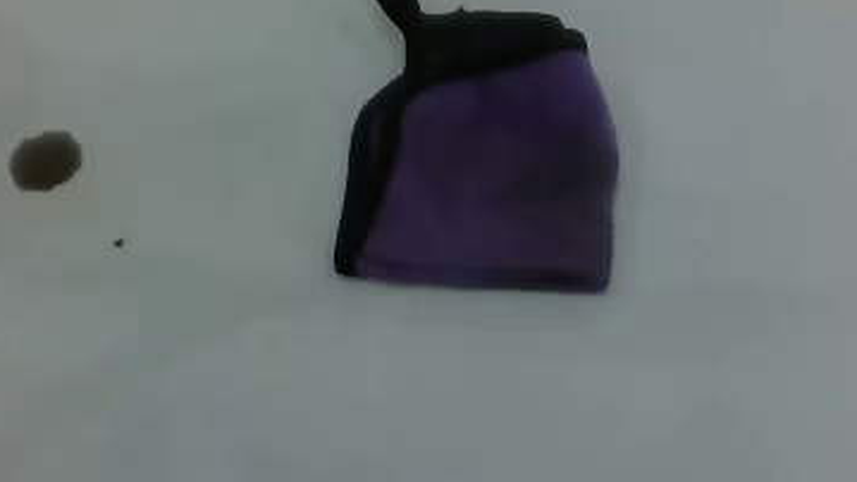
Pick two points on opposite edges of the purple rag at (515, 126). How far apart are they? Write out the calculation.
Physical size: about 10.2 cm
Opposite edges: (360, 111), (615, 136)
Size in the image = sqrt((615 - 360)^2 + (136 - 111)^2) = 256 px
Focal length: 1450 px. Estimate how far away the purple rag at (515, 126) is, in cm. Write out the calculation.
Distance from the camera = focal length * physical size / size in the image = 1450 * 10.2 / 256 = 57.8 cm
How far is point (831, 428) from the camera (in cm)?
51.7
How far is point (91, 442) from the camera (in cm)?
54.3
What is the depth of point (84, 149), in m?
0.62
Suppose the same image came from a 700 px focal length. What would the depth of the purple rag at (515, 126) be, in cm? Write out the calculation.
Distance from the camera = focal length * physical size / size in the image = 700 * 10.2 / 256 = 27.9 cm
